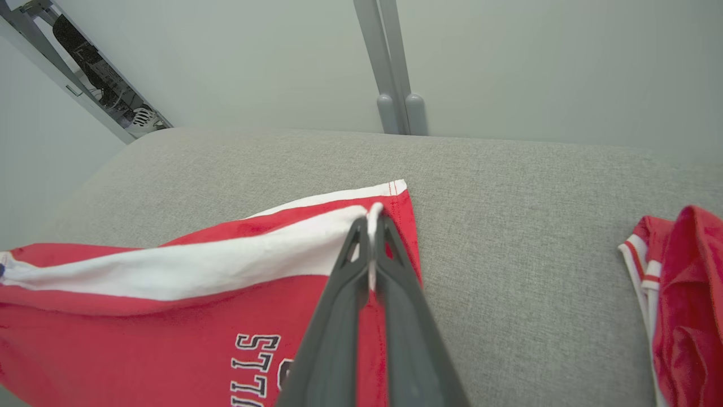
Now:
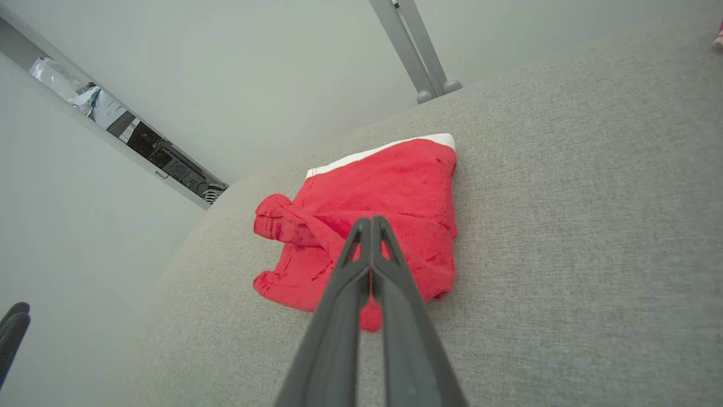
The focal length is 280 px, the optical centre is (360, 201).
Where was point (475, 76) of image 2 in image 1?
[439, 101]
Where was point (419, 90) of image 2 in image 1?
[381, 93]
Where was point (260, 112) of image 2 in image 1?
[205, 52]
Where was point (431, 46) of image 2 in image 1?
[403, 54]
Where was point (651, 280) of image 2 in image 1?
out of view
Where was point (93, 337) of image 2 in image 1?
out of view
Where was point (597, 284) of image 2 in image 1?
out of view
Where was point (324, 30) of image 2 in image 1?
out of view
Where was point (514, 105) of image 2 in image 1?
[423, 211]
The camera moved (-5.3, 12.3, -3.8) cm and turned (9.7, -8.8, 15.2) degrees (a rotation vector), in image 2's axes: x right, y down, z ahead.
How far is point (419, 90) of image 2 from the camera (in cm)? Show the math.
Match in image 1: (381, 93)
Lens distortion: small
Corrected for the turn = (381, 93) rotated by (-9.7, 8.8, -15.2) degrees = (400, 136)
Disparity in y = 136 - 90 = 46 px
Pixels from centre = 136 - 201 = -65 px
Depth = (focal length × move down - pixels from centre × move ahead) / disparity = (280 × 12.3 - (-65) × (-3.8)) / 46 = (3444 - 247) / 46 = 3197 / 46 = 69.5 cm
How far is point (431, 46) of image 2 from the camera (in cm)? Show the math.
Match in image 1: (403, 54)
Lens distortion: small
Corrected for the turn = (403, 54) rotated by (-9.7, 8.8, -15.2) degrees = (410, 96)
Disparity in y = 96 - 46 = 50 px
Pixels from centre = 96 - 201 = -105 px
Depth = (focal length × move down - pixels from centre × move ahead) / disparity = (280 × 12.3 - (-105) × (-3.8)) / 50 = (3444 - 399) / 50 = 3045 / 50 = 60.9 cm
